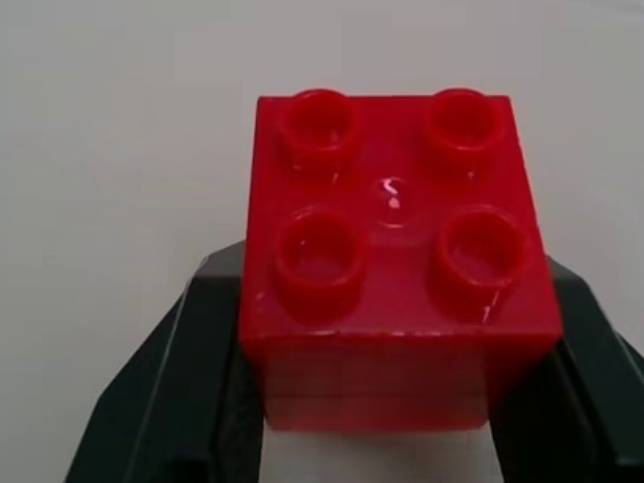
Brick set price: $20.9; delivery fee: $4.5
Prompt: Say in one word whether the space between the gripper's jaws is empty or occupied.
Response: Occupied

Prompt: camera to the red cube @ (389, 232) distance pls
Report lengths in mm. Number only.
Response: 67

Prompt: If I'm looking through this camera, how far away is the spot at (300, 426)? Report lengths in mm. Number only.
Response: 85

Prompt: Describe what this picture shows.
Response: A shiny red toy brick with four round studs sits between two dark gripper jaws, above a plain pale surface.

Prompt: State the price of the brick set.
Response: $20.9

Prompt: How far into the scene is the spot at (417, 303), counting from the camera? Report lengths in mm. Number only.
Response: 63

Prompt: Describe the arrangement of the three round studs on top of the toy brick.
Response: There are four studs, arranged two by two.

